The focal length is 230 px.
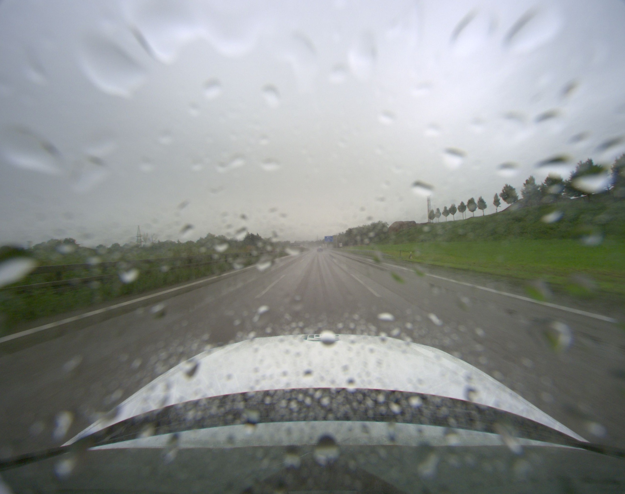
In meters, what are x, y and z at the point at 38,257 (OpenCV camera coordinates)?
(-7.33, 0.31, 6.16)

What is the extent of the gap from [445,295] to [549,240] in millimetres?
31886

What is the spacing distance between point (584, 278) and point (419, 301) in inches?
373

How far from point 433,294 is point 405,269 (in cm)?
879

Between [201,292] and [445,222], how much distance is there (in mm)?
76810

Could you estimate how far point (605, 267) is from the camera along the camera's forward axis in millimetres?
11092

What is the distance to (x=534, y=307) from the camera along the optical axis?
5589 mm

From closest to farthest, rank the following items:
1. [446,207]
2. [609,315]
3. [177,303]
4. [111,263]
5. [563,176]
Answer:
[609,315] → [177,303] → [111,263] → [563,176] → [446,207]

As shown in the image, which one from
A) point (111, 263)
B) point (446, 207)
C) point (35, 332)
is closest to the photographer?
point (35, 332)

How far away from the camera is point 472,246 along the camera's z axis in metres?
33.6

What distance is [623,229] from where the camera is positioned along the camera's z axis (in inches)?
920

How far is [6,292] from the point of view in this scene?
16.3ft

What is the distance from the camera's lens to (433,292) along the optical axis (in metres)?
7.56

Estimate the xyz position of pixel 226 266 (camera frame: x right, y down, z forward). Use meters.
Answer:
(-6.43, 1.45, 16.67)

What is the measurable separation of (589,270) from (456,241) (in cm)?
3908

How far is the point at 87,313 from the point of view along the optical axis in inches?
229

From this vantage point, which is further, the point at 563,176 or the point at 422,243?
the point at 422,243

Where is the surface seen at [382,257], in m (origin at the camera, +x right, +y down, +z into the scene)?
(9.12, 1.56, 32.70)

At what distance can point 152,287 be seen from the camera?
9092 mm

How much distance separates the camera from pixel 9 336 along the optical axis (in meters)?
4.26

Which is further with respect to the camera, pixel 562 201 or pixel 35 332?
pixel 562 201

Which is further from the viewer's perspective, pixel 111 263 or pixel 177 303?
pixel 111 263

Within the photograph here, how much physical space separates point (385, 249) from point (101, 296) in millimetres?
48193
